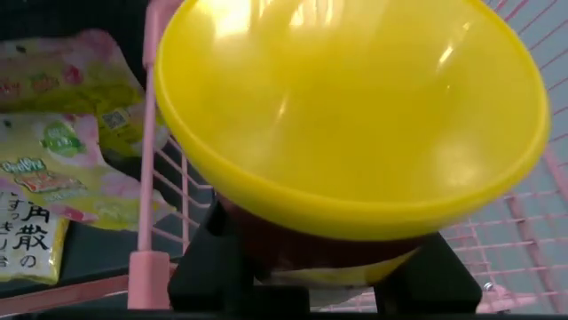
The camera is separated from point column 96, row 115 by 35.5 cm.
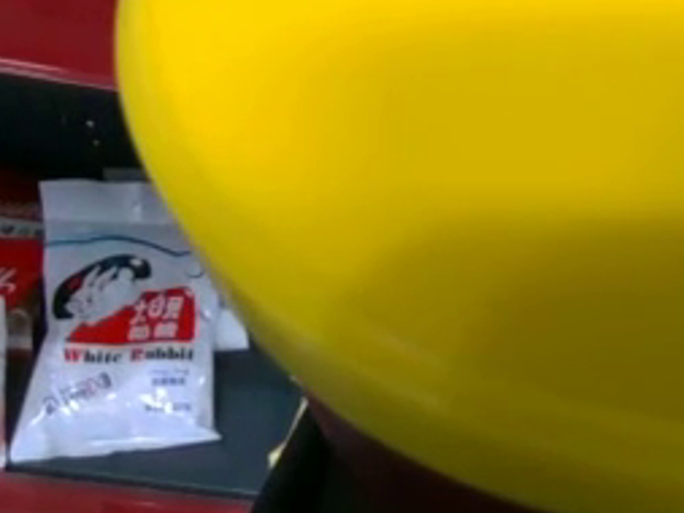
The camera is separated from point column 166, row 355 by 66.7 cm.
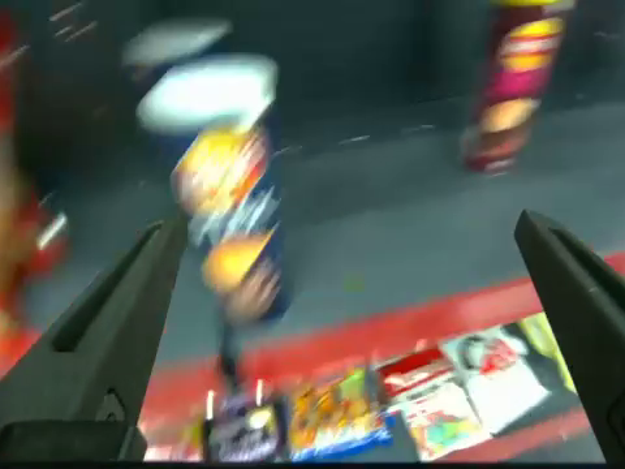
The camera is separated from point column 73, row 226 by 48.9 cm.
